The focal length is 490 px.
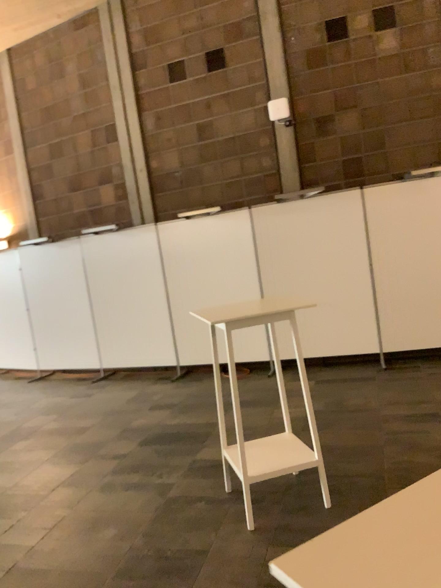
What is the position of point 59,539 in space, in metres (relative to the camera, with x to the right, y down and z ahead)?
(-0.92, 1.46, 2.85)

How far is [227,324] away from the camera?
2861mm

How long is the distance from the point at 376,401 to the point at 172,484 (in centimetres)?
196

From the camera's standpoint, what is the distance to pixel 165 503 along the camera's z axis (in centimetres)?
307

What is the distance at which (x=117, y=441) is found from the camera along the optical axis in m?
4.21

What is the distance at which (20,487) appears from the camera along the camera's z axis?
3.60m

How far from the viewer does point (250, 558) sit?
2.44m

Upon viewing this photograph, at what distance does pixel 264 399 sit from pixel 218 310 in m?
1.89

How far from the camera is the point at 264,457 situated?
114 inches

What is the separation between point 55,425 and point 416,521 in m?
4.74

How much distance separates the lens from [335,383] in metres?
4.82

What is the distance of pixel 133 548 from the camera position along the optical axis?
265cm

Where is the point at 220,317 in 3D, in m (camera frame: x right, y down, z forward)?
(0.01, 0.17, 2.91)

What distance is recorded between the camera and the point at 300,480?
313 cm

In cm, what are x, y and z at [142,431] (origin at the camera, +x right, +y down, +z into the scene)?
(-68, 127, 434)

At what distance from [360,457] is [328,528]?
2.84 feet
